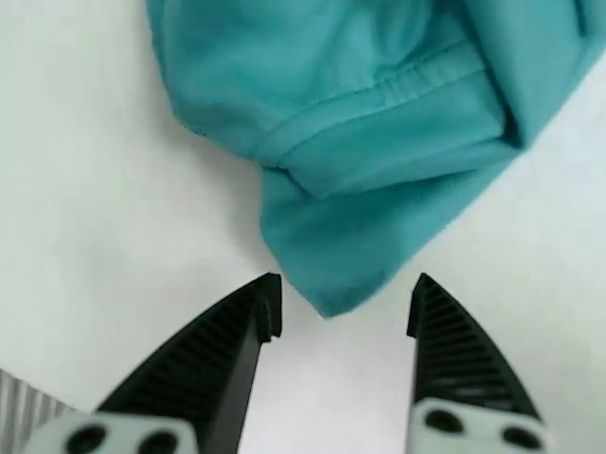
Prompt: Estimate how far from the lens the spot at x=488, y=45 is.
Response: Looks like 0.091 meters.

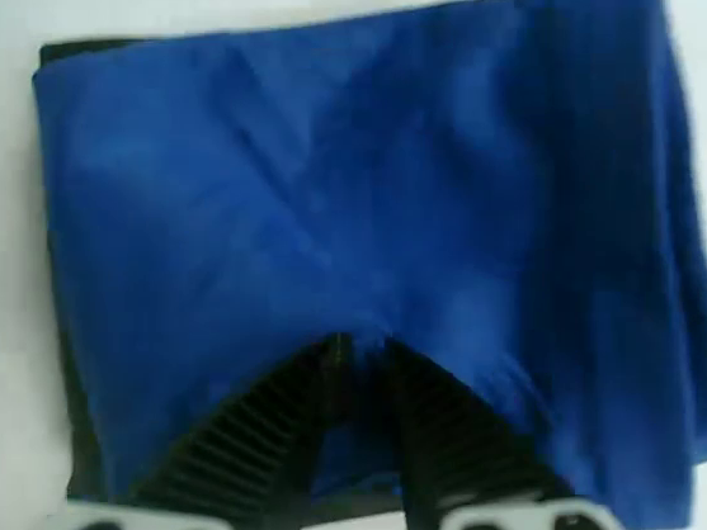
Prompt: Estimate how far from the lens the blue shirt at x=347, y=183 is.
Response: Looks like 0.177 meters.

